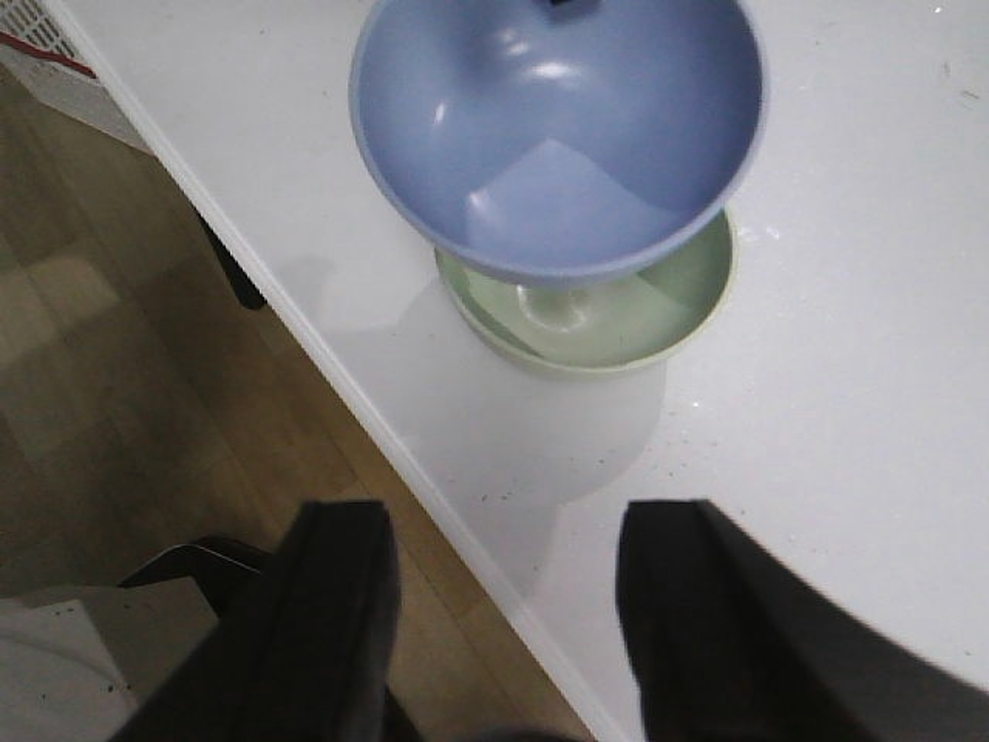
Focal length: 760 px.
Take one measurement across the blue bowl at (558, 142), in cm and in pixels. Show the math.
Real size ≈ 13.3 cm
Edge pixels: (357, 143), (753, 143)
Apparent size = 753 - 357 = 396 px
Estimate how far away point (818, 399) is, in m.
0.37
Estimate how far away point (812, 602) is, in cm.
8.3
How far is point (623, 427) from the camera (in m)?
0.36
